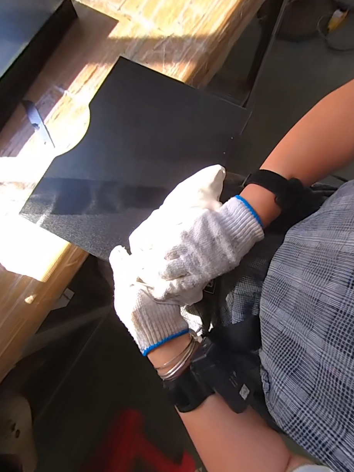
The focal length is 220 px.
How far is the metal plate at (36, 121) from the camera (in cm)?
35.5
